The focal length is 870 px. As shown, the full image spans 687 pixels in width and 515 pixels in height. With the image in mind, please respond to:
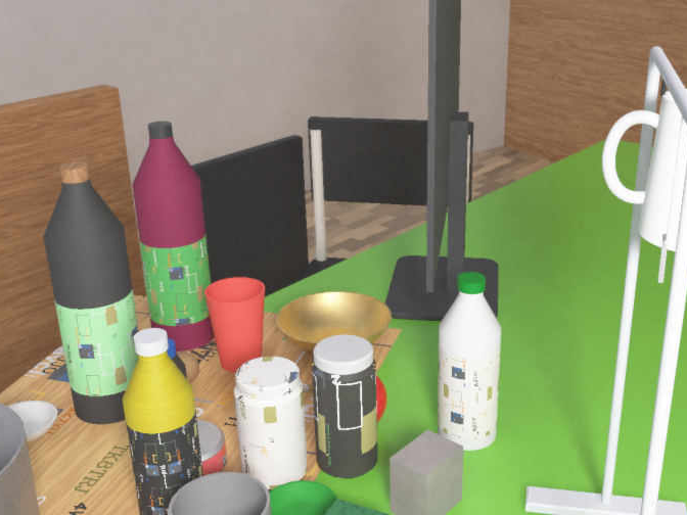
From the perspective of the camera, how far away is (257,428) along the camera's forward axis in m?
0.898

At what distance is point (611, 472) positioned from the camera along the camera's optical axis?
0.856 m

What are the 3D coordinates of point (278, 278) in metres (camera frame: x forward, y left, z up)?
(2.448, 0.182, -0.059)

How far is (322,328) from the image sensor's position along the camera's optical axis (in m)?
1.257

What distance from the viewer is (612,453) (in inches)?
33.33

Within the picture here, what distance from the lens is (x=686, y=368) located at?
1131 millimetres

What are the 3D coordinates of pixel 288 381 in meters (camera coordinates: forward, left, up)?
(0.891, 0.056, -0.127)

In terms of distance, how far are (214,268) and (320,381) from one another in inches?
54.91

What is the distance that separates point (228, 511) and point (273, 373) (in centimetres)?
14.5

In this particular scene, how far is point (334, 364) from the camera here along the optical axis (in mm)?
888

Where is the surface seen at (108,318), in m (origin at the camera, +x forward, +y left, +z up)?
(1.012, 0.269, -0.070)

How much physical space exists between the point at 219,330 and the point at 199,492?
1.108 feet

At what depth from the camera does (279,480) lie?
92.3 centimetres

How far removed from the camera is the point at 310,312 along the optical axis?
4.151 ft

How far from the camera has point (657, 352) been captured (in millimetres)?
1173

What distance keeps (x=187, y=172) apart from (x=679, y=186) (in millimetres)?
688

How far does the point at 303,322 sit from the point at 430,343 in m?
0.186
